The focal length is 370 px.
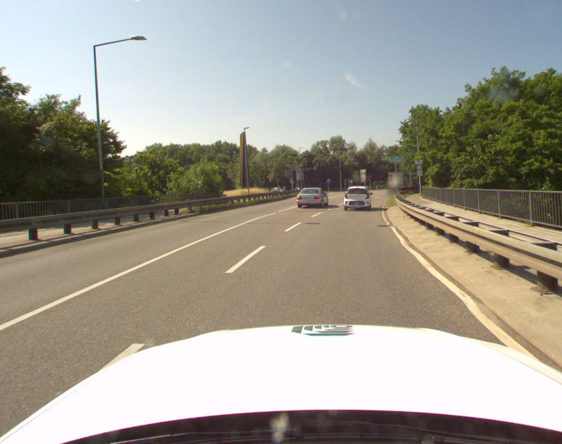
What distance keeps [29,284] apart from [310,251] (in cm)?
522

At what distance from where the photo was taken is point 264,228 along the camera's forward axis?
1361 cm

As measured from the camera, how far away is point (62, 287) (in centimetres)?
619

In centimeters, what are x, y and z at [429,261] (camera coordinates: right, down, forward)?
(287, 74, 700)

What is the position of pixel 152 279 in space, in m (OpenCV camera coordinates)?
(-2.05, 0.90, 6.49)

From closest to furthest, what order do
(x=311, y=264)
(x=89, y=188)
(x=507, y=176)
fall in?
1. (x=311, y=264)
2. (x=89, y=188)
3. (x=507, y=176)

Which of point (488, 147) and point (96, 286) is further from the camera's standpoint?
point (488, 147)

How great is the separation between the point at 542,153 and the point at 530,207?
79.7ft

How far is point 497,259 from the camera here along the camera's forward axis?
5.78 metres

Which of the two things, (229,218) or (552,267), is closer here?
(552,267)

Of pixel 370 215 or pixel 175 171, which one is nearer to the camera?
pixel 370 215

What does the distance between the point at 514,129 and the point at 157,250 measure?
3181cm

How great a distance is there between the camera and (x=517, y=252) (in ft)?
15.2

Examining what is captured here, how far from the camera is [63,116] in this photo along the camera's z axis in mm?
18246

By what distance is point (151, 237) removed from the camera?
11942mm

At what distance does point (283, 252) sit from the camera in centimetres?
864

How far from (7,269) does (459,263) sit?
27.9 feet

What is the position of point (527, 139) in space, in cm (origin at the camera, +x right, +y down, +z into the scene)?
(2080, -679, 2901)

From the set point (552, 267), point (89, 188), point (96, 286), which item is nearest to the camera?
point (552, 267)

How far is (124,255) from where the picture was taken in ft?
29.3

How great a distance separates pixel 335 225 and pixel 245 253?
5.92 meters

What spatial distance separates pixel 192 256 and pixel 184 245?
1711 mm

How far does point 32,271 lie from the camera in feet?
24.7
